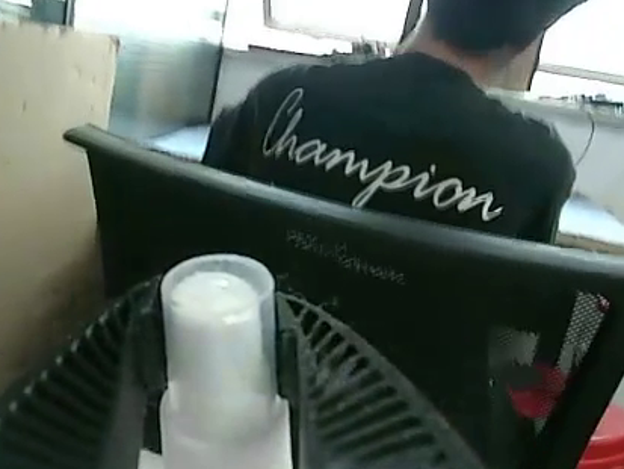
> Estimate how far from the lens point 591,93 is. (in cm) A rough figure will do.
196 centimetres.
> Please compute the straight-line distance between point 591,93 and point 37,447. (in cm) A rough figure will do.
208 centimetres.
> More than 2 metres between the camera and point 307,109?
No.
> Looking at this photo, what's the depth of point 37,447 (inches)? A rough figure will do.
3 inches.
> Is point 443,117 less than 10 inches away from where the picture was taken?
No.
